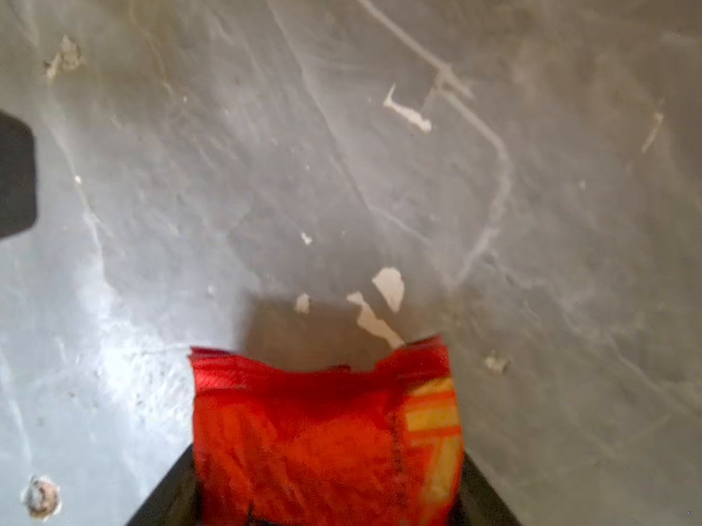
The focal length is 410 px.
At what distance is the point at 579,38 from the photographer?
9.9 cm

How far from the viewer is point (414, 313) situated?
0.342 ft

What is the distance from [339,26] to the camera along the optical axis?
3.79 inches

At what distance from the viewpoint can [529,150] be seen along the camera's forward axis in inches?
3.98

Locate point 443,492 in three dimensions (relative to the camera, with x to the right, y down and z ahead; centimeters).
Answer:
(1.6, 3.8, 7.8)

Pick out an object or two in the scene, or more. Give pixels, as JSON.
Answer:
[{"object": "red packet", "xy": [308, 431]}]

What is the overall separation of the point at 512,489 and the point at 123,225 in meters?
0.115

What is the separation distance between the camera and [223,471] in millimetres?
77

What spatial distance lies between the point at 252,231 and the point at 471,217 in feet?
0.176

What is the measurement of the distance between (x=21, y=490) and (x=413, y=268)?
0.116 meters

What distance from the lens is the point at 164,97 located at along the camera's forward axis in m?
0.097

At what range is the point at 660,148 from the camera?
4.02 inches

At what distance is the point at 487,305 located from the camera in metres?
0.105

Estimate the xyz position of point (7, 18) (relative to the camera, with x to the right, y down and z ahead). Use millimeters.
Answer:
(-87, -58, 93)

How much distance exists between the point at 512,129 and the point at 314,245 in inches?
2.14
